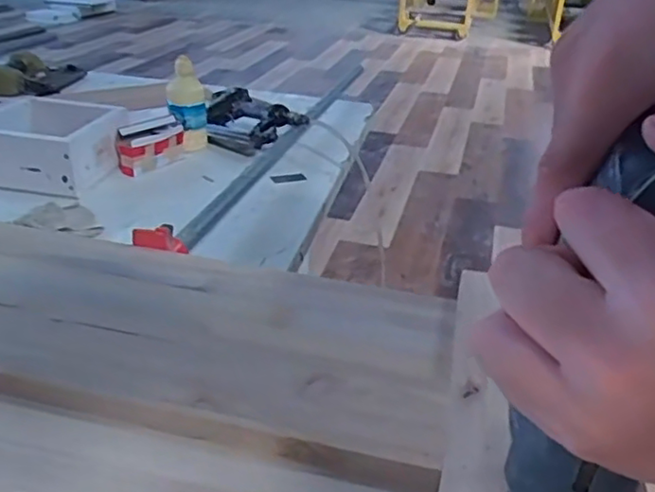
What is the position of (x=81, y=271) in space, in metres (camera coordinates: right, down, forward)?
(-0.254, 0.026, 0.661)

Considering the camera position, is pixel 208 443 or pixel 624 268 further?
pixel 208 443

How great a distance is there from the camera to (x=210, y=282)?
660 mm

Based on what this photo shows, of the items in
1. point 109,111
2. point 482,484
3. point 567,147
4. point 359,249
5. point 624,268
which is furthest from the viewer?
point 359,249

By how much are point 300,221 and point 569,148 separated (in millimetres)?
774

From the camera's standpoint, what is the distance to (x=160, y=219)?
0.993 metres

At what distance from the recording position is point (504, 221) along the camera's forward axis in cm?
262.2

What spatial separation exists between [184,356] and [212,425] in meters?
0.077

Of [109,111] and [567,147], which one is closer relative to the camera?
[567,147]

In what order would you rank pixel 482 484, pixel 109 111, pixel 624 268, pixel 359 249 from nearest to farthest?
pixel 624 268
pixel 482 484
pixel 109 111
pixel 359 249

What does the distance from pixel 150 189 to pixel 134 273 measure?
402 mm

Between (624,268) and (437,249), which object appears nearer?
(624,268)

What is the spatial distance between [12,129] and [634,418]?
1.013 metres

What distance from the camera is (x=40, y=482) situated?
1.412 feet

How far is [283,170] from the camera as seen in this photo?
113.9 centimetres

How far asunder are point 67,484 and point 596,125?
392 millimetres

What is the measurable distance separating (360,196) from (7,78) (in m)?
1.569

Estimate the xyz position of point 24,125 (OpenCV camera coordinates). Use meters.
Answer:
(-0.478, -0.190, 1.009)

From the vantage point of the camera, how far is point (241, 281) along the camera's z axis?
665 mm

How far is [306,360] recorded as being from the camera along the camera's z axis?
0.536 metres

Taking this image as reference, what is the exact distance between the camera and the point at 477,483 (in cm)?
42.8

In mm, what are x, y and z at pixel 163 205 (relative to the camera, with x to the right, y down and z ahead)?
(-259, -63, 1009)

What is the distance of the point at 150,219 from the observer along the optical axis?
982 millimetres
